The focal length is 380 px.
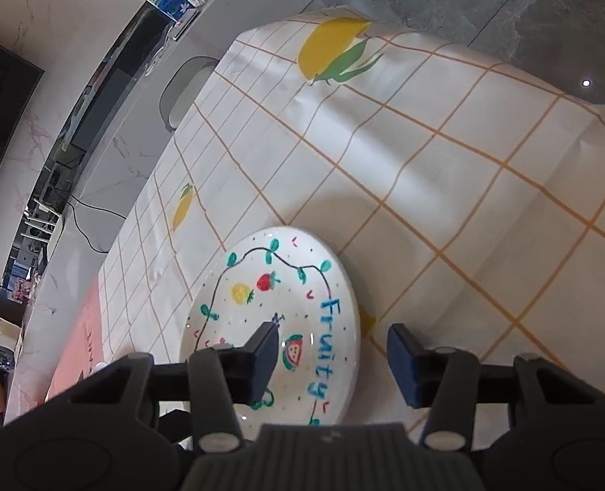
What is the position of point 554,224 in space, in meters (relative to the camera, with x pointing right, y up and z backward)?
(0.099, 0.008, -0.128)

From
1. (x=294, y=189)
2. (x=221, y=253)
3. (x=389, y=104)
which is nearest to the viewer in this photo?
(x=389, y=104)

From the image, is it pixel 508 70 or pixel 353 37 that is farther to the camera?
pixel 353 37

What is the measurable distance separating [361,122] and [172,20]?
5.003 feet

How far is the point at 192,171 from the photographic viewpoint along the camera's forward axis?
37.4 cm

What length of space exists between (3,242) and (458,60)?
6.578 feet

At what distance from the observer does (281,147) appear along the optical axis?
0.28m

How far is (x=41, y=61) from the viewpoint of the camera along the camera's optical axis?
1.14 meters

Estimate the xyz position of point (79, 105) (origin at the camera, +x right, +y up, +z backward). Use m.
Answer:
(-0.959, 0.582, -1.360)

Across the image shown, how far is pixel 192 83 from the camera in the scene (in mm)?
1059

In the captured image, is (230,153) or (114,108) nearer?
(230,153)

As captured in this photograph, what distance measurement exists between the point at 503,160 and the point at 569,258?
5.4cm

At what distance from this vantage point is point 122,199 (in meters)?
1.41

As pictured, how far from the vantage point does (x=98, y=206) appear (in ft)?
4.52

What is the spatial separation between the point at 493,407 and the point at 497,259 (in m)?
0.06

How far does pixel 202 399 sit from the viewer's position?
7.2cm

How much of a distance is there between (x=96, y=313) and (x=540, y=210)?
48.8cm

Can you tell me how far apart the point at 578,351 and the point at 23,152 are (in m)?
1.83

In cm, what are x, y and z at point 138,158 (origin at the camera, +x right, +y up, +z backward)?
(-62.9, 32.8, -135.5)

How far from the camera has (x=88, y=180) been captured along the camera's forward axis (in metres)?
1.30

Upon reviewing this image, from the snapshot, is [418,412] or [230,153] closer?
[418,412]

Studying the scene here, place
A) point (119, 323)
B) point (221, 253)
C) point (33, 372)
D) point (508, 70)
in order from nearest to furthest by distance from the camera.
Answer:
point (508, 70) < point (221, 253) < point (119, 323) < point (33, 372)

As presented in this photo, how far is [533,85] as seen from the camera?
0.15 meters
